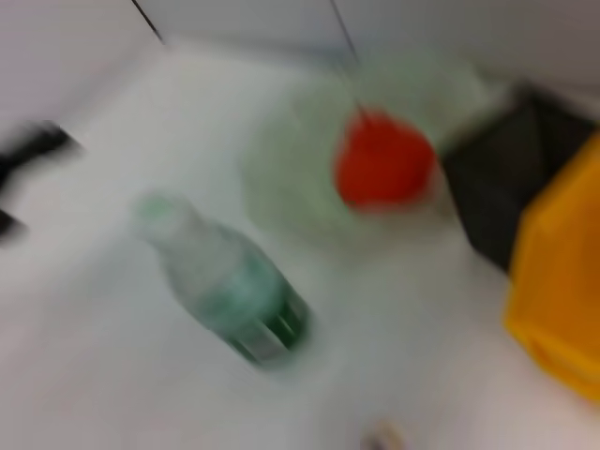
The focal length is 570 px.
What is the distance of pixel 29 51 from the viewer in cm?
79.9

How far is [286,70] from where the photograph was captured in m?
0.661

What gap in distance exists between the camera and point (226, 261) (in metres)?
0.327

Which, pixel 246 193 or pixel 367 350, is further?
pixel 246 193

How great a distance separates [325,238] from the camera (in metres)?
0.468

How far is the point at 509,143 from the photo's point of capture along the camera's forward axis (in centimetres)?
33.7

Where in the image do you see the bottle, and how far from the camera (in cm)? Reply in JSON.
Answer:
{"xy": [225, 281], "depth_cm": 32.8}

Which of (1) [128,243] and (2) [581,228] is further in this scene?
(1) [128,243]

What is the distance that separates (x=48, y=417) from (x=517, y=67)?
1.616 feet

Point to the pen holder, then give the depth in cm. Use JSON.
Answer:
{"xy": [492, 187], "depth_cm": 31.1}

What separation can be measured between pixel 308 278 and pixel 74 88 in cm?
59.4

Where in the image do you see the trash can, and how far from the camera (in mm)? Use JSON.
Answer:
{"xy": [562, 300], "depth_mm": 329}

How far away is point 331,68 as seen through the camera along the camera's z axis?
24.30 inches

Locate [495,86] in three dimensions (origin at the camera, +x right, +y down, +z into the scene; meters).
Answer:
(0.165, -0.122, 0.500)

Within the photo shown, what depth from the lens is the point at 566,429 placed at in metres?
0.313

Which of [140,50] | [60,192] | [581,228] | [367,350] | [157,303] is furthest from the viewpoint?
[140,50]

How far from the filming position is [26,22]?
2.567ft

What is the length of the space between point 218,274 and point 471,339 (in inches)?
6.57

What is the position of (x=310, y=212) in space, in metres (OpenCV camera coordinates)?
(0.004, -0.012, 0.491)

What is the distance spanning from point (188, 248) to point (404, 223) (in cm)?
19.2
